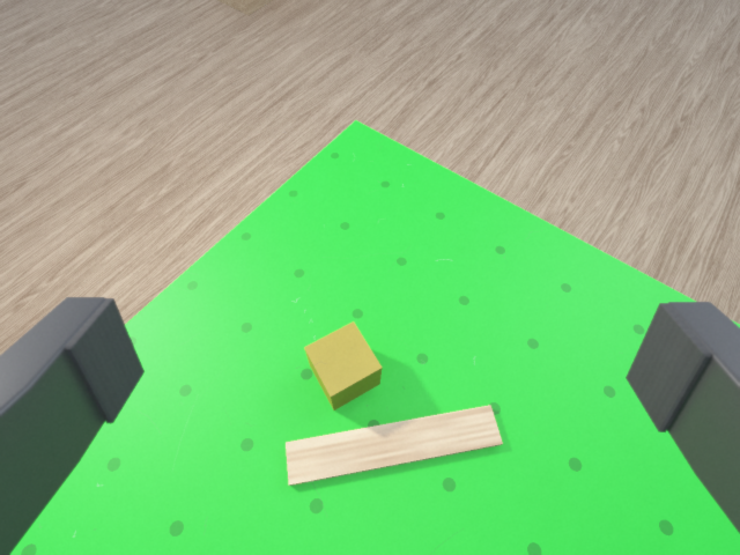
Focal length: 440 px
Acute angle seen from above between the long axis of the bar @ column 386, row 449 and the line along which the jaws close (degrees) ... 11
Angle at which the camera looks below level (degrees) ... 60
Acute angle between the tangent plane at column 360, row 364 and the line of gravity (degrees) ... 90
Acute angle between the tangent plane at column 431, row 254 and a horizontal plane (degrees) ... 0
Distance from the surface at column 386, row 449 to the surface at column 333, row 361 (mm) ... 63
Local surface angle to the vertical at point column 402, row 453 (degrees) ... 90
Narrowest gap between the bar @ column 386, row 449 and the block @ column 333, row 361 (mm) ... 15
